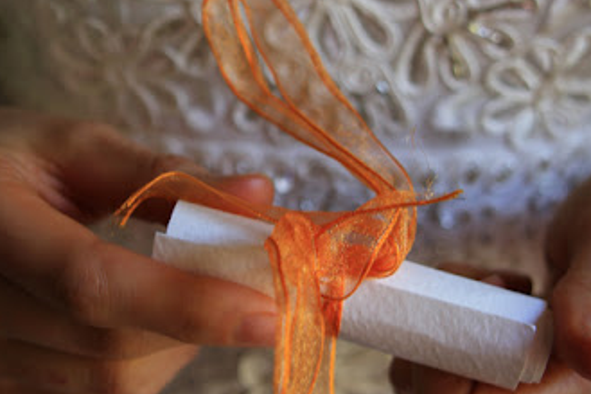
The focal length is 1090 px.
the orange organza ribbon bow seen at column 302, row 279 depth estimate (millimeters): 281
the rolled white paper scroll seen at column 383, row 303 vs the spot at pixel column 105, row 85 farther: spot at pixel column 105, row 85
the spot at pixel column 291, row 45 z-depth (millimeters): 331
